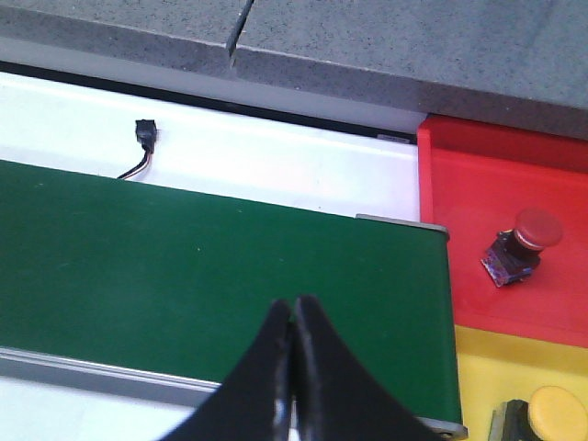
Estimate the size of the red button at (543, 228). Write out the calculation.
True size ~ 3.8 cm
Edge pixels: (515, 228), (561, 228)
Size in the image = 561 - 515 = 46 px
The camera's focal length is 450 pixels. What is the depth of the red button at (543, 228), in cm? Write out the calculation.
Distance = focal length * true size / size in the image = 450 * 3.8 / 46 = 37.2 cm
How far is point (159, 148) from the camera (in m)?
0.493
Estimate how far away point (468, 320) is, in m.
0.370
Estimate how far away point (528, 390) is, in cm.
36.9
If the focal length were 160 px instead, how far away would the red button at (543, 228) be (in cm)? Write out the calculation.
Distance = focal length * true size / size in the image = 160 * 3.8 / 46 = 13.2 cm
